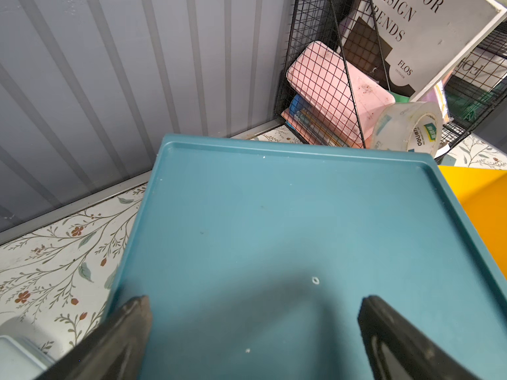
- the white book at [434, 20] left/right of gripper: right
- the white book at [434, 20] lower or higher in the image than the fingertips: higher
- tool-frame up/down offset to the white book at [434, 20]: up by 0.134 m
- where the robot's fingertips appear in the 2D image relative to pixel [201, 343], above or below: above
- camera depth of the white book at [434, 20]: 0.291 m
